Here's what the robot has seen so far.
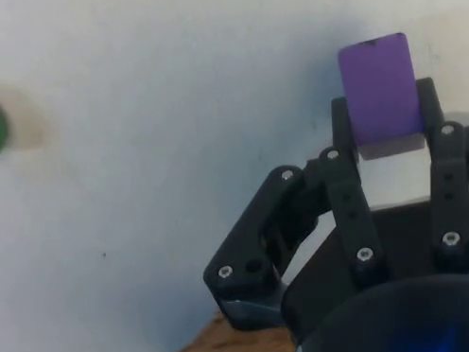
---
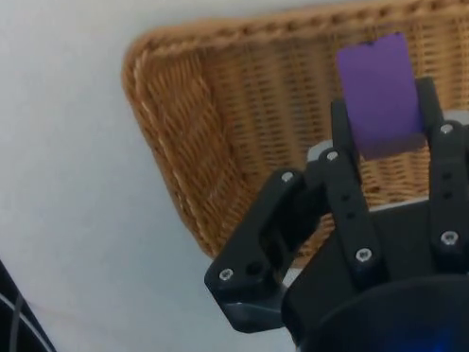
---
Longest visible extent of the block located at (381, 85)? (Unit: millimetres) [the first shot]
41
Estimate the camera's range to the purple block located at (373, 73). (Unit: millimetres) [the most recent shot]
204
